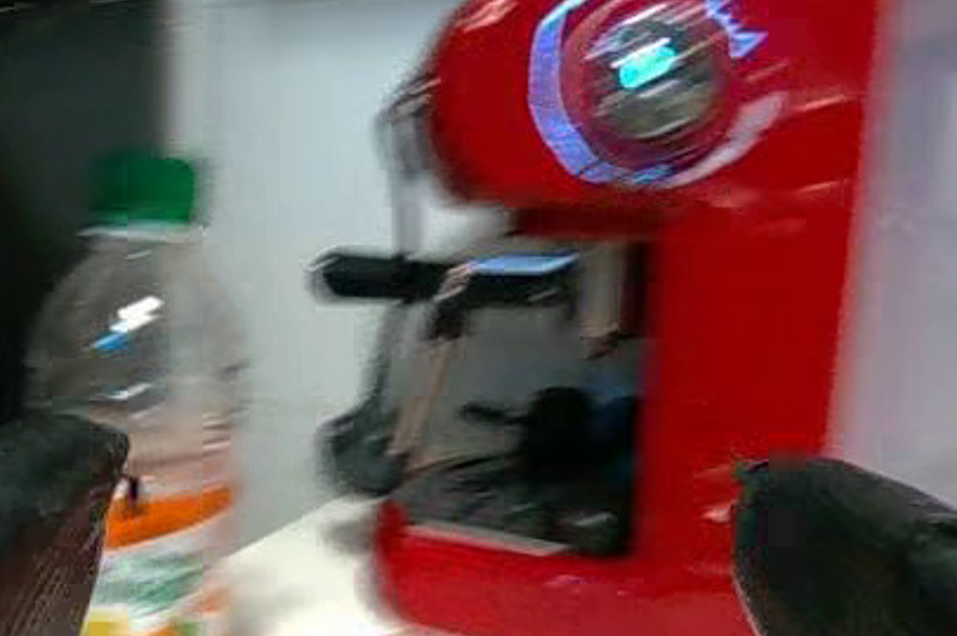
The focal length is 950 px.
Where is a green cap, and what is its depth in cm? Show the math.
Pixel: (142, 184)
Opposite edges: (95, 189), (194, 189)
Size in the image = 194 - 95 = 99 px
True size: about 2.6 cm
Distance from the camera = focal length * true size / size in the image = 950 * 2.6 / 99 = 24.9 cm
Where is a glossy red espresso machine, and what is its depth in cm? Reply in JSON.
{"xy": [790, 173], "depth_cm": 33.2}
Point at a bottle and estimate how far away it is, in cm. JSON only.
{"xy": [135, 335], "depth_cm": 24.2}
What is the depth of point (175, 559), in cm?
24.8
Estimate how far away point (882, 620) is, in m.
0.074
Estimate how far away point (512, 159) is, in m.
0.371
